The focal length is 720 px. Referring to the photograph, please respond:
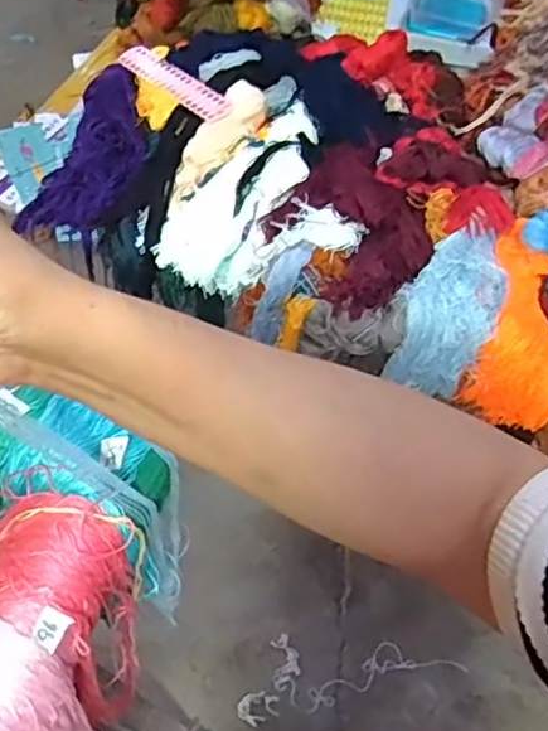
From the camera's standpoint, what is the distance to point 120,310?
0.279 metres

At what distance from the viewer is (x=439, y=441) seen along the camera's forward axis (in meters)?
0.337

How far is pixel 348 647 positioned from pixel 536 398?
1.975 feet

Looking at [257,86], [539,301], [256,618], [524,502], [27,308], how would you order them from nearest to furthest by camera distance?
[27,308]
[524,502]
[539,301]
[257,86]
[256,618]

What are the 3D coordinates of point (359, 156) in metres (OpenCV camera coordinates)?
(0.129, -0.317, 1.110)

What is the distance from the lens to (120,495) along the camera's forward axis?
431mm

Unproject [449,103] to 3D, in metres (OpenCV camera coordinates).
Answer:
(0.308, -0.464, 1.305)

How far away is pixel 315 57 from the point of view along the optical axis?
130.1cm

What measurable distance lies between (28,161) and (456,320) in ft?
2.448

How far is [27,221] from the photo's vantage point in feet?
3.751

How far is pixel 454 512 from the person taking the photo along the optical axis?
33.4 centimetres

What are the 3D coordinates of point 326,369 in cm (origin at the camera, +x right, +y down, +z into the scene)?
(2.3, 0.2, 32.7)

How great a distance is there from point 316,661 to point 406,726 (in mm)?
181

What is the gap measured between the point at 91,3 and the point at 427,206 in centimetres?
184.2

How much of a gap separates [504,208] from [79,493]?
0.849m

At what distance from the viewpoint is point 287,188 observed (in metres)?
1.078

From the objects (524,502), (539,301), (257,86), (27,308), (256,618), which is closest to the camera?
(27,308)

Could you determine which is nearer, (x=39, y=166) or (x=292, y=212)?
(x=292, y=212)

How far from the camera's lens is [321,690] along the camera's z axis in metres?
1.295

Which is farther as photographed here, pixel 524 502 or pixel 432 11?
pixel 432 11

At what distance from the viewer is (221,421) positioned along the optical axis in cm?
30.3

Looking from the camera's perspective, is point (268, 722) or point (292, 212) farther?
point (268, 722)

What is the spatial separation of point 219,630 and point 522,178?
3.027ft
